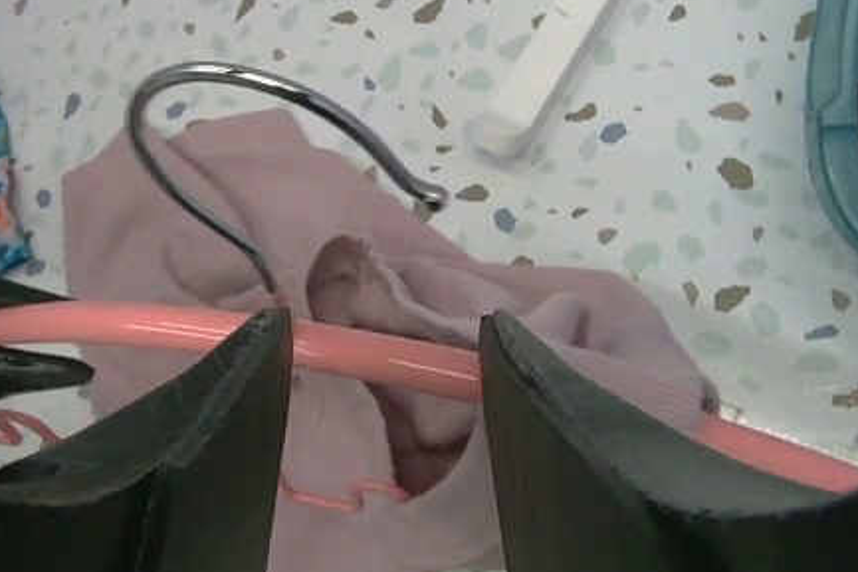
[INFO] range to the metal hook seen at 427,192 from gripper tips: 32.0 cm.
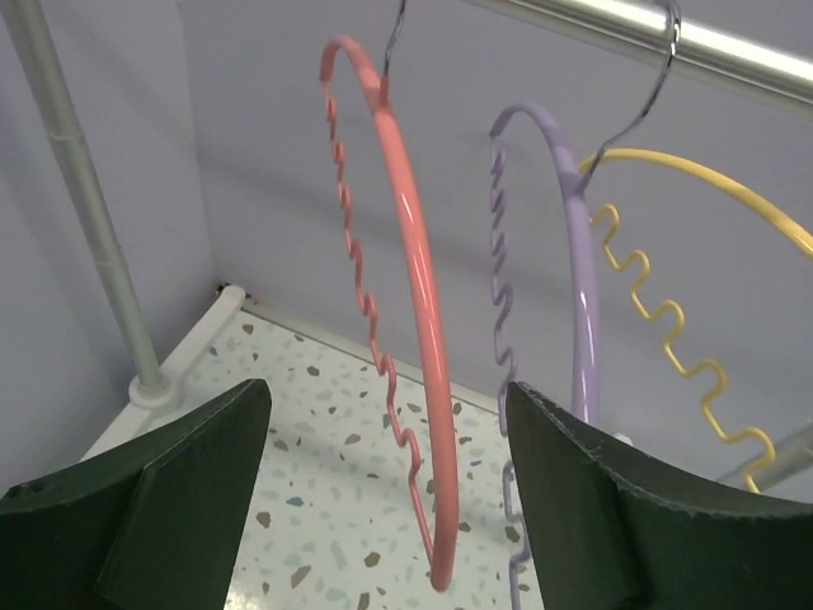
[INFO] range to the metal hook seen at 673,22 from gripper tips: 17.5 cm.
